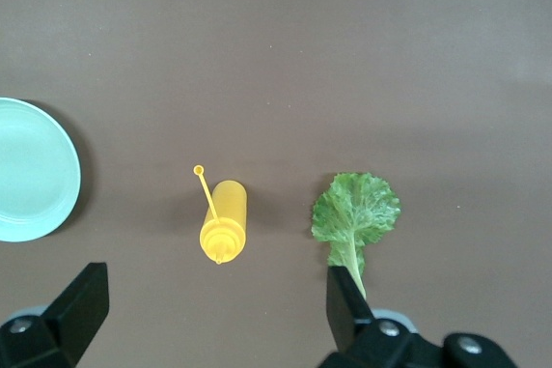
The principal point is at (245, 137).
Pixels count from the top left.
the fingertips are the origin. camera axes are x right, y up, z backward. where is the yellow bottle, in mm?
(-12, -35, -208)

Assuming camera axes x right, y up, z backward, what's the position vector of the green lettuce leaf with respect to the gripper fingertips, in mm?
(156, -43, -338)

